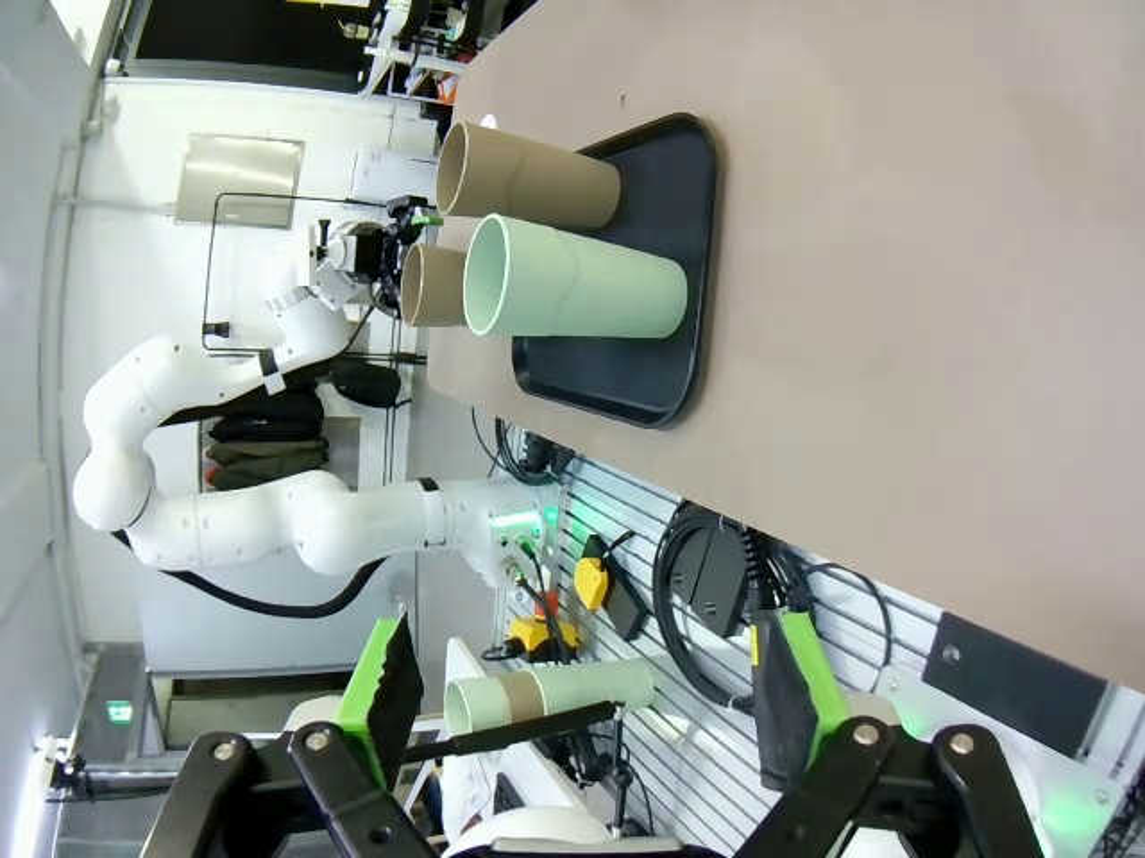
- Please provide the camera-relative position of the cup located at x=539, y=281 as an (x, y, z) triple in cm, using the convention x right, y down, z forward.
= (-2.4, -11.2, 42.3)
